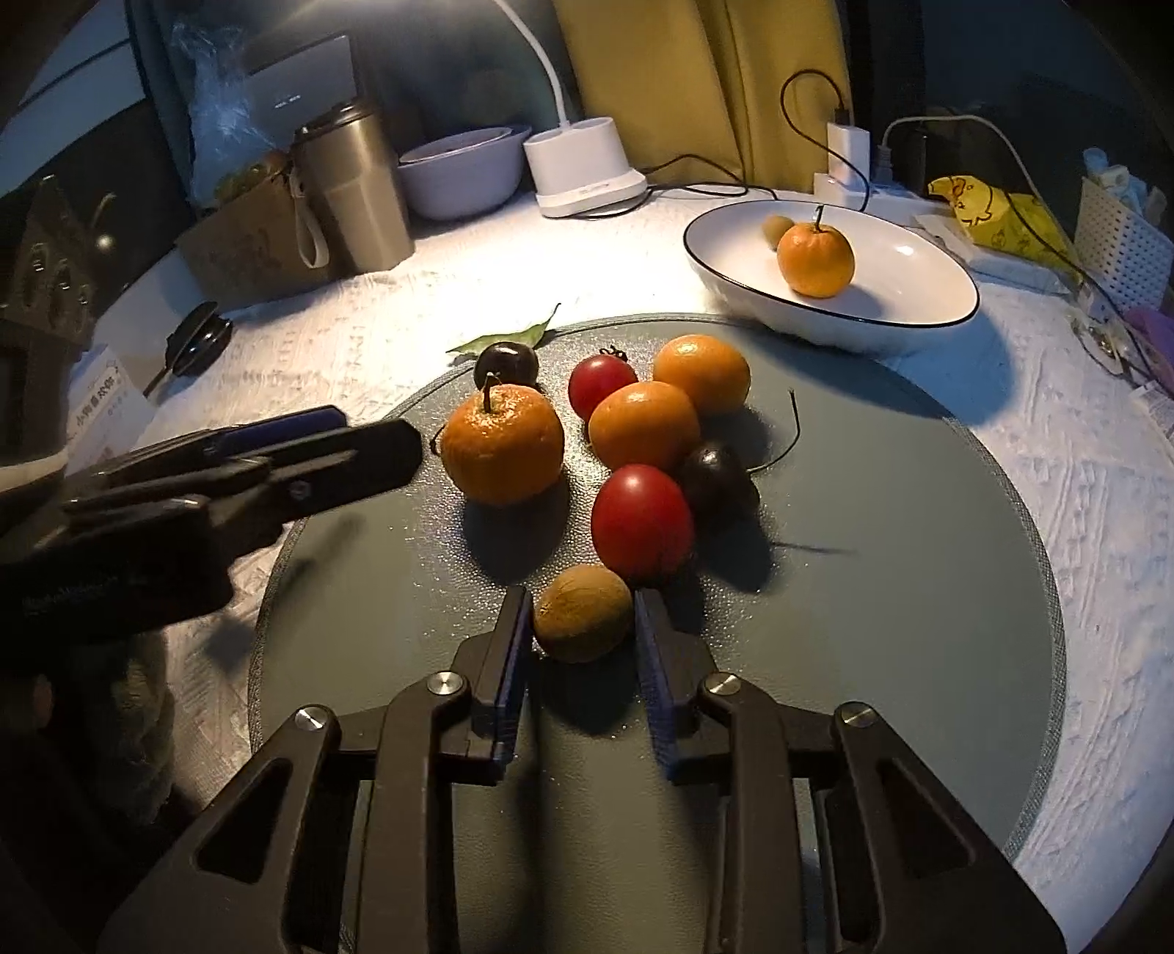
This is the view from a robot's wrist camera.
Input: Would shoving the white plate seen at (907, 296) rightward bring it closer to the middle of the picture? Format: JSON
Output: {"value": "no"}
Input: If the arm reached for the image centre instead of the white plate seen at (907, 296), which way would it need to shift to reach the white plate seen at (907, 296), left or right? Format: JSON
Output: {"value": "right"}
